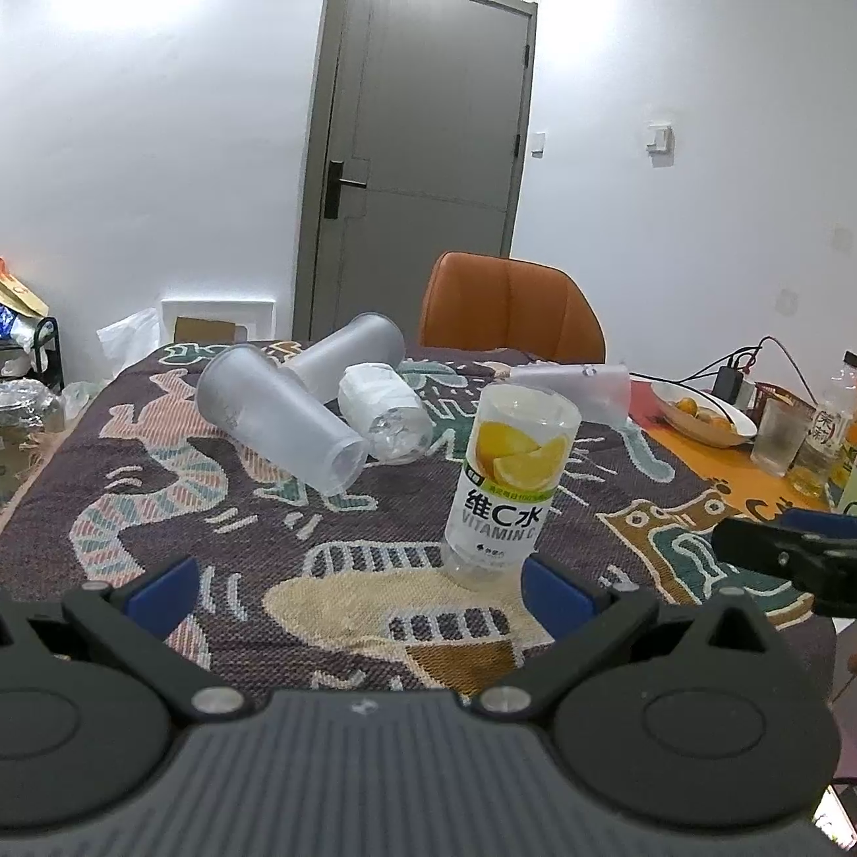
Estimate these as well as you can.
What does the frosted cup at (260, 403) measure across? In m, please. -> I'd put it at 0.068 m.
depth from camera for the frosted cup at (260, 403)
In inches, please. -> The frosted cup at (260, 403) sits about 15.8 in away.
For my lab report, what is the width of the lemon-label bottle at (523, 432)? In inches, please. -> Something like 2.3 in.
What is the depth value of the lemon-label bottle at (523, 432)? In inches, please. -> Roughly 10.0 in from the viewpoint.
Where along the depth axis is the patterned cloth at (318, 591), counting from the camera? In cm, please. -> It's 29.4 cm away.
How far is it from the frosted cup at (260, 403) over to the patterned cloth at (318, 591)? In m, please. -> It's about 0.174 m.
